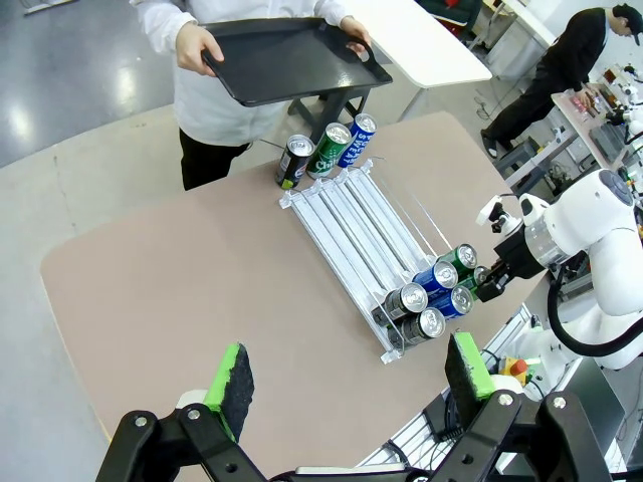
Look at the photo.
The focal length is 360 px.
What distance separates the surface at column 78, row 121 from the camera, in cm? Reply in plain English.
From the viewpoint of this photo, the surface at column 78, row 121 is 156.0 cm away.
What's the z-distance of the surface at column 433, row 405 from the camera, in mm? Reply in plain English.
The surface at column 433, row 405 appears at a camera distance of 796 mm.
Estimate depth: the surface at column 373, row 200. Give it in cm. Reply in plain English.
Relative to the camera, the surface at column 373, row 200 sits at a depth of 79.9 cm.
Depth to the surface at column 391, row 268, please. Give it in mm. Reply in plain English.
The depth of the surface at column 391, row 268 is 741 mm.
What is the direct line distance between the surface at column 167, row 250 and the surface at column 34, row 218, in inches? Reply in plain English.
Measured point to point, the surface at column 167, row 250 and the surface at column 34, row 218 are 49.2 in apart.
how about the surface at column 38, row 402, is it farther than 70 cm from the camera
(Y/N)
Y
